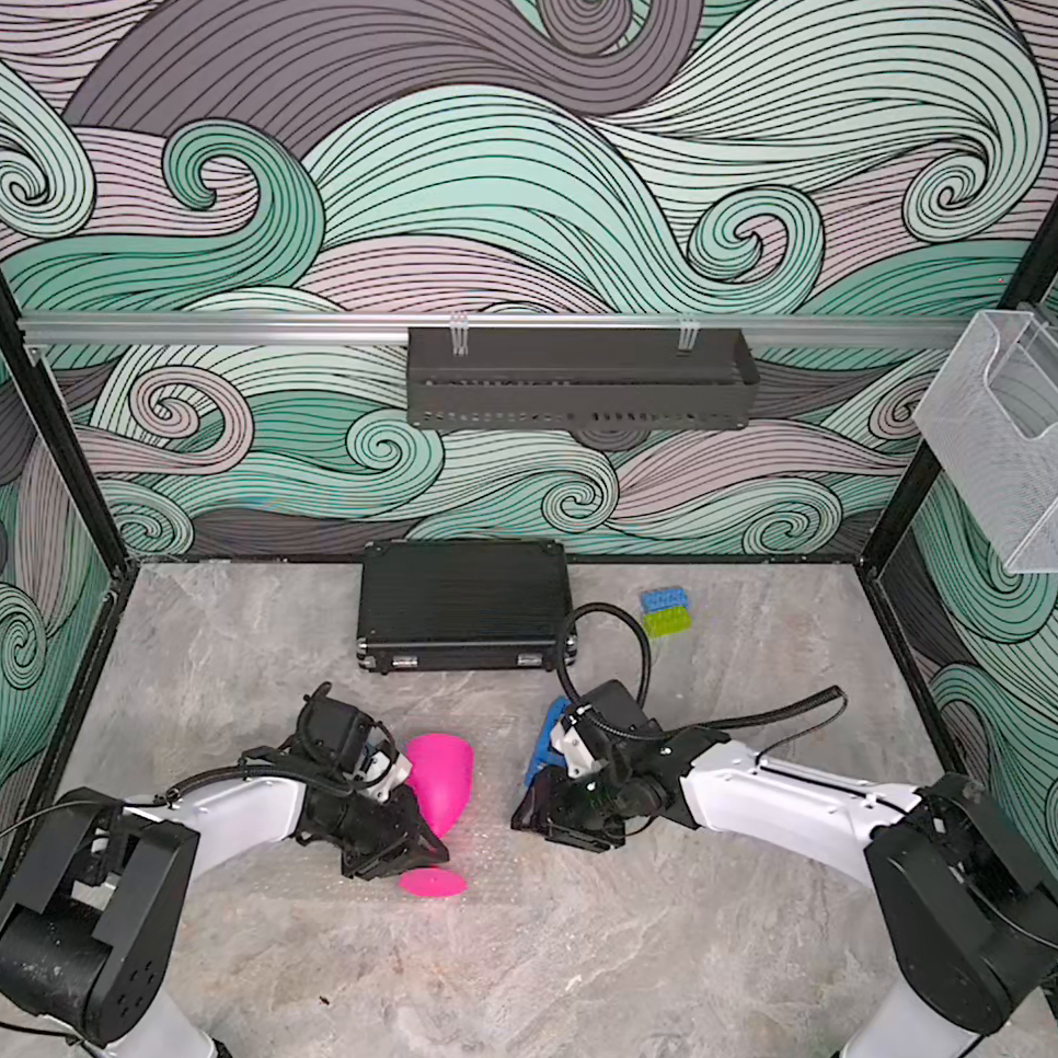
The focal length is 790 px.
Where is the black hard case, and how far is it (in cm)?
(480, 590), 120.3 cm
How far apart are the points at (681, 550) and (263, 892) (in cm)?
80.8
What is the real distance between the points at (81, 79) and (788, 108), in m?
0.713
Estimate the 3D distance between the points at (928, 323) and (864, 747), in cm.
53.5
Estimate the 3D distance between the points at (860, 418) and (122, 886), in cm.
107.6
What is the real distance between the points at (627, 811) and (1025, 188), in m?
0.802
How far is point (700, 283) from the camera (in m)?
0.948
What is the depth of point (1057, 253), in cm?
88.6
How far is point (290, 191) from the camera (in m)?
0.873
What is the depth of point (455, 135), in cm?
83.4
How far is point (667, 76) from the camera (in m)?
0.788
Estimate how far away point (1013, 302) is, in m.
0.932
